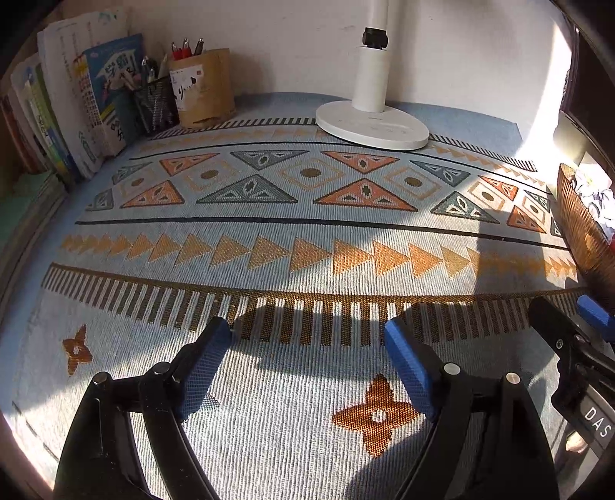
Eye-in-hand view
Question: Ranking the patterned mat seen at <307, 230> and the brown pen holder seen at <203, 92> by distance from the camera, which comes out farther?
a) the patterned mat b) the brown pen holder
Answer: b) the brown pen holder

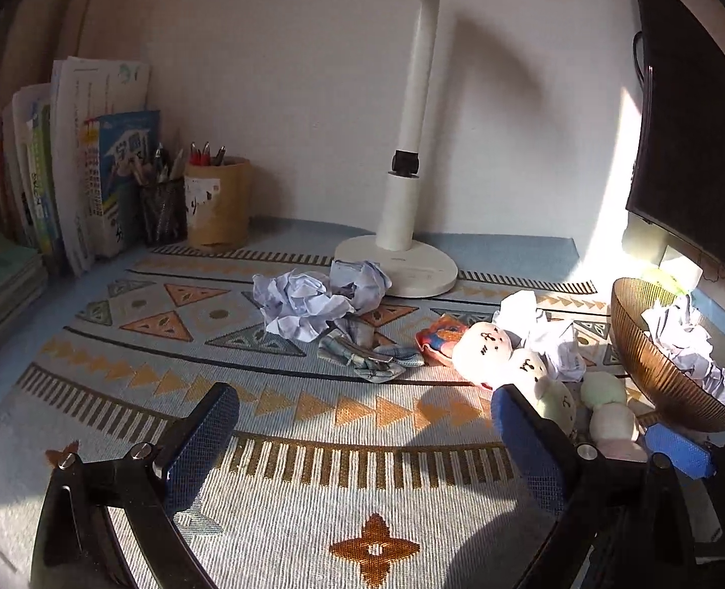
Question: Ranking the crumpled checked wrapper seen at <365, 354> and the white lamp seen at <406, 242> by distance from the camera, which comes out farther?
a) the white lamp b) the crumpled checked wrapper
Answer: a) the white lamp

